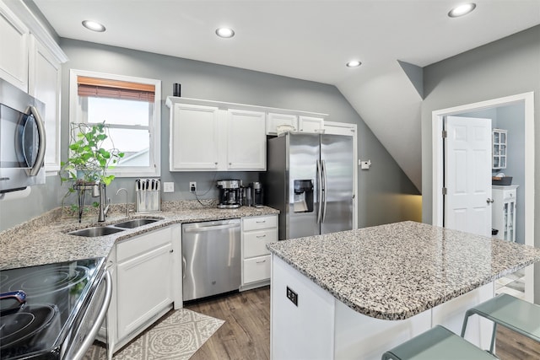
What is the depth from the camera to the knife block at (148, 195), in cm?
279.7
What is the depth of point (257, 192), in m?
3.30
